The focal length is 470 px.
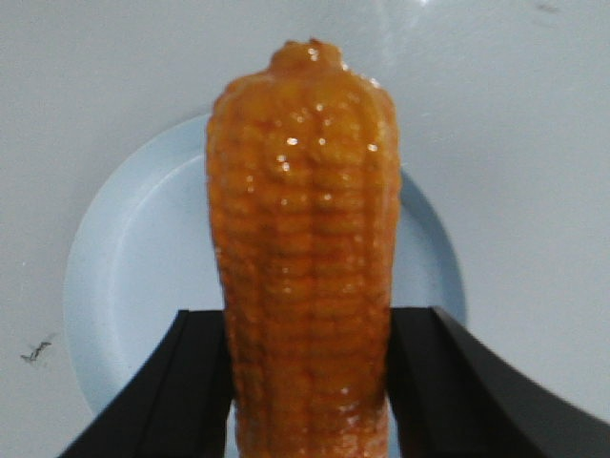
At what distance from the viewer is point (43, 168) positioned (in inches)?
9.52

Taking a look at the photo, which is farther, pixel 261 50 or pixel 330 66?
pixel 261 50

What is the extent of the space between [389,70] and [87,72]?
0.152 meters

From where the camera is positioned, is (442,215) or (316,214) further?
(442,215)

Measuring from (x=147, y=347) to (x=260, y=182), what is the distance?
6.84 inches

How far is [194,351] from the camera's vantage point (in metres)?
0.094

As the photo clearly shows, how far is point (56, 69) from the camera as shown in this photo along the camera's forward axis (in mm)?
243

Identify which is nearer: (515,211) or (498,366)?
(498,366)

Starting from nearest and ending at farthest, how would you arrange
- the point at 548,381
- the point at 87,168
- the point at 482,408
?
the point at 482,408 < the point at 548,381 < the point at 87,168

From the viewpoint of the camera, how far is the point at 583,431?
0.225 ft

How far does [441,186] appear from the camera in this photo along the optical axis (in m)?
0.222

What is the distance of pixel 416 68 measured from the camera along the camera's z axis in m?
0.226

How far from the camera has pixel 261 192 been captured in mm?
86

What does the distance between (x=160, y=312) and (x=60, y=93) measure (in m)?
0.123

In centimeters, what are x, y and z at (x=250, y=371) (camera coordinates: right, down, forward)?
(-1.0, 3.1, 9.6)

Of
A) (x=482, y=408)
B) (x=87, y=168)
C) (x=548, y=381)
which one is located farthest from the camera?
(x=87, y=168)

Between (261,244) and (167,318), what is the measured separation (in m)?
0.159

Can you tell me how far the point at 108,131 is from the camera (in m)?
0.239

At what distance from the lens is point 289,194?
8.5 centimetres

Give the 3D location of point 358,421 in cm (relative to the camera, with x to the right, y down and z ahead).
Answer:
(1.2, 4.2, 9.7)

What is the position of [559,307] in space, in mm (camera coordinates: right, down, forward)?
(117, 41, 215)

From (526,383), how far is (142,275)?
0.628 feet

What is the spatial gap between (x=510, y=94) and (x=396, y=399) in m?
0.174
